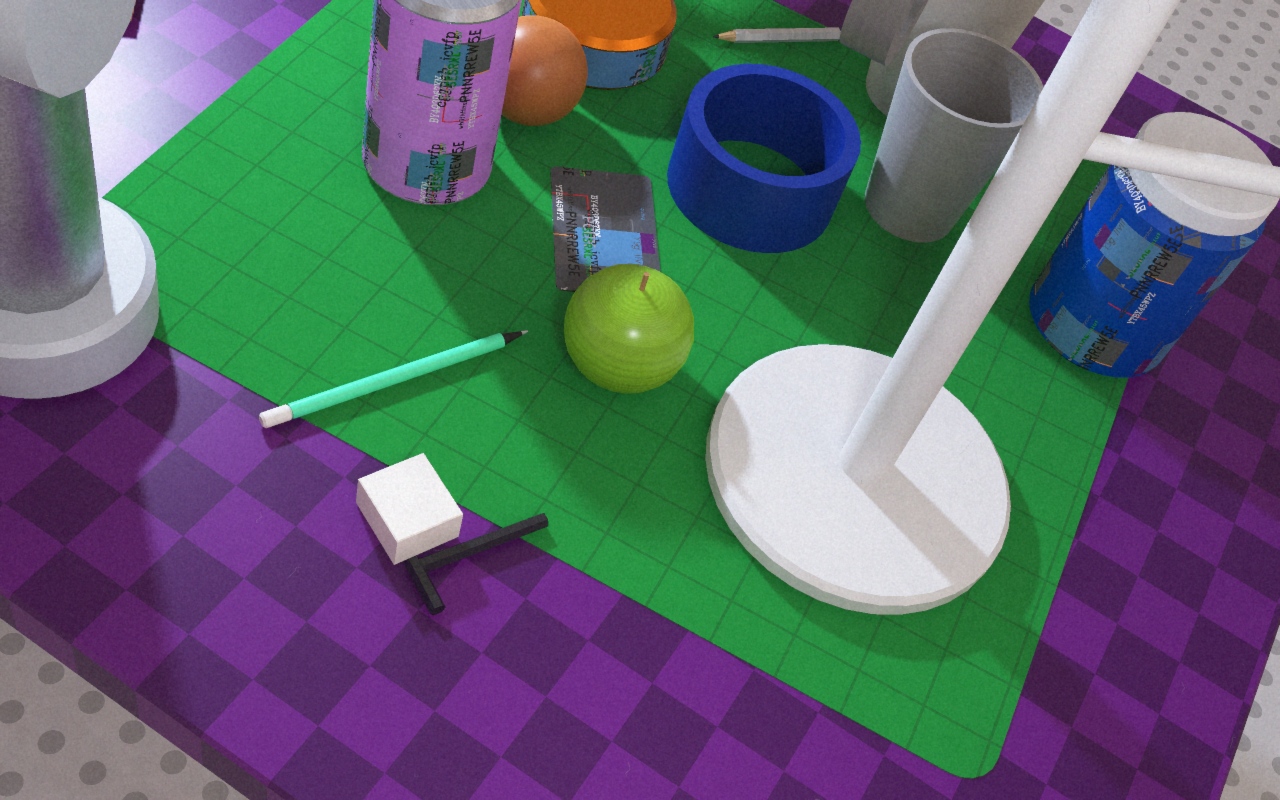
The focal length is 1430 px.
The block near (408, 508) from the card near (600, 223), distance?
21.3 cm
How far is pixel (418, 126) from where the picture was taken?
67.4 cm
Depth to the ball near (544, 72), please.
72.9 cm
